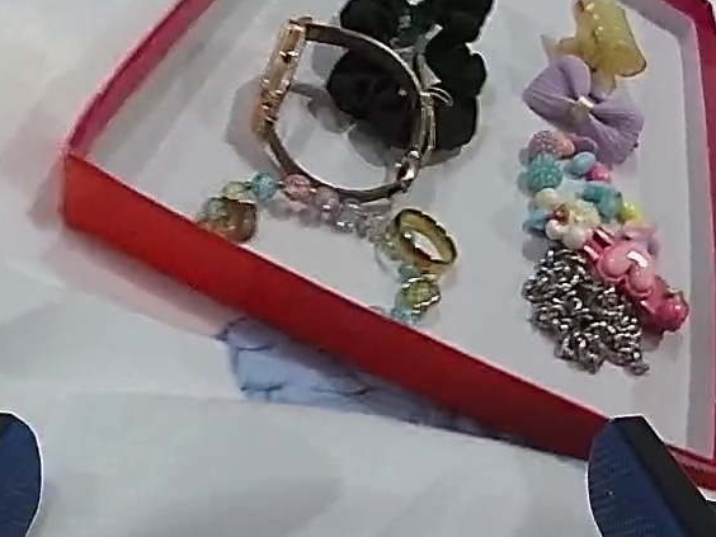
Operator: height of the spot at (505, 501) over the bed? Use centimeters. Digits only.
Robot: 0.0
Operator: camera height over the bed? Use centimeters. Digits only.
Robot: 12.7
